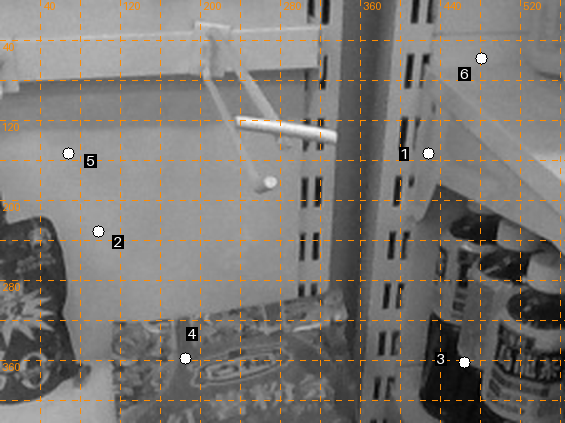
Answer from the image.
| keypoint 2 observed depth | 0.70m. |
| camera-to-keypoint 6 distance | 0.70m. |
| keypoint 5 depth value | 0.66m. |
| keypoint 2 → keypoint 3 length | 0.31m. |
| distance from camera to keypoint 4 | 0.68m. |
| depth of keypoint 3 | 0.68m. |
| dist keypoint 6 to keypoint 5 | 0.33m. |
